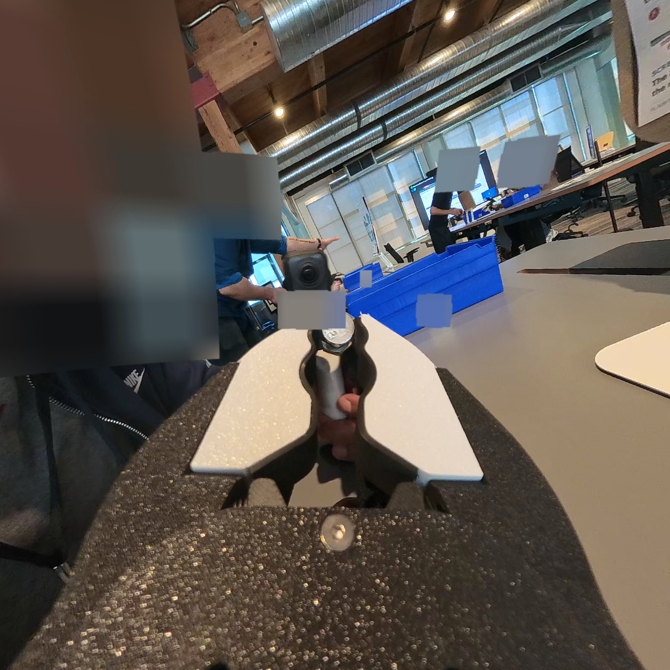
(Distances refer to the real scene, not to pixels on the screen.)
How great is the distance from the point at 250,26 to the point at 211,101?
2.282ft

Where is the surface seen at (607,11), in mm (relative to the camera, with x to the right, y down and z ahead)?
(4325, -5133, 4458)

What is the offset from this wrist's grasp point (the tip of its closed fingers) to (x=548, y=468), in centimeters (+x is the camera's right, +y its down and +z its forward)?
(13.1, 9.1, 3.0)

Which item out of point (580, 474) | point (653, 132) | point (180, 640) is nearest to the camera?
point (180, 640)

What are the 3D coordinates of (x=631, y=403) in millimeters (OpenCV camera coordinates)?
(200, 46, 190)

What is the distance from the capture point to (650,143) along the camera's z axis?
304.9 centimetres

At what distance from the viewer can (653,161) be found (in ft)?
5.601

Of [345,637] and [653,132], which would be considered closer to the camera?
[345,637]

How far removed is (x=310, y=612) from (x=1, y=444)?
282mm

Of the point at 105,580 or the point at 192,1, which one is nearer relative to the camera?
the point at 105,580

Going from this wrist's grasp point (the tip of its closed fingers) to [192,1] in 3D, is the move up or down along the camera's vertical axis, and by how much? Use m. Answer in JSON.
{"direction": "up", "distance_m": 2.845}

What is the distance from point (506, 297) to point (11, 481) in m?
0.621

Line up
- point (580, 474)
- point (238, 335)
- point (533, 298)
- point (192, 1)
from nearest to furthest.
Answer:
1. point (580, 474)
2. point (533, 298)
3. point (238, 335)
4. point (192, 1)

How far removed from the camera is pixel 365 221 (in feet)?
7.787

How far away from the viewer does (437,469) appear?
65 millimetres

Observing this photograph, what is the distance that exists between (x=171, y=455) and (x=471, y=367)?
0.325m

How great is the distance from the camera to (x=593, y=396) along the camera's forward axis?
0.209 metres

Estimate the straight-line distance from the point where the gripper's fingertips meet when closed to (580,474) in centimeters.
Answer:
16.8

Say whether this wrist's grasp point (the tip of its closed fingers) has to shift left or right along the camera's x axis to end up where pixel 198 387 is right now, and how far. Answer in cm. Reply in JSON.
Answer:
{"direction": "left", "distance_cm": 19.6}

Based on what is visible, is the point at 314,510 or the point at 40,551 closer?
the point at 314,510

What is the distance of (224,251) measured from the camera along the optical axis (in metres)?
1.214

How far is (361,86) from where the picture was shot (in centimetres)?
445.6

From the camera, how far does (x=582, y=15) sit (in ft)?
14.563

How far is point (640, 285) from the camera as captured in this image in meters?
0.326

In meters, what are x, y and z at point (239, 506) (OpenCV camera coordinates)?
(-0.021, 0.038, 0.063)

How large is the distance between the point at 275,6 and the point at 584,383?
9.927 feet

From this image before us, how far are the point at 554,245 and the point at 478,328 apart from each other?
0.438 m
